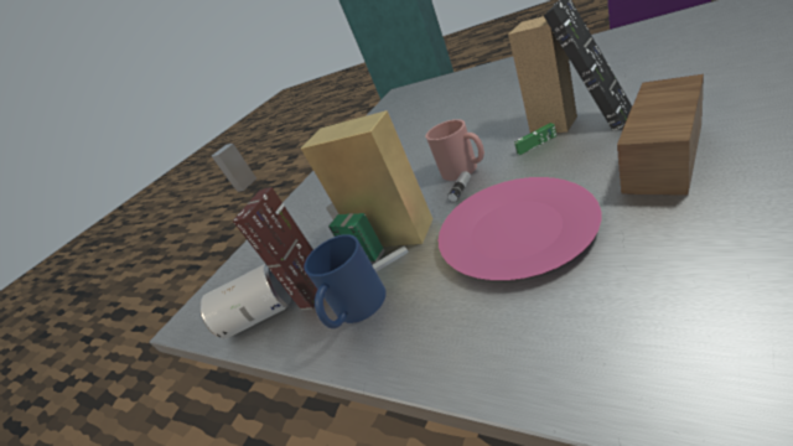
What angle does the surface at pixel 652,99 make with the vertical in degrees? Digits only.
90
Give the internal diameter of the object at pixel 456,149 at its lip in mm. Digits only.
64
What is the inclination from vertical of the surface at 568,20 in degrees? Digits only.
21
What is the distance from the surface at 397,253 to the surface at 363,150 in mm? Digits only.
166
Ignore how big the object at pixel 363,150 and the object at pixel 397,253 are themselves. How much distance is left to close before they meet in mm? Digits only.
8
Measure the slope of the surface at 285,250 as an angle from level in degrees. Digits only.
90
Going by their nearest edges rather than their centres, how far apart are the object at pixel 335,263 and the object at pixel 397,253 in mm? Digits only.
6
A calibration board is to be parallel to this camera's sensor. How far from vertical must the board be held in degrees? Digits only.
31
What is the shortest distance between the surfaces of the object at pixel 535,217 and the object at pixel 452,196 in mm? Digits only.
28
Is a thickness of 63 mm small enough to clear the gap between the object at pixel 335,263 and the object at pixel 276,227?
No
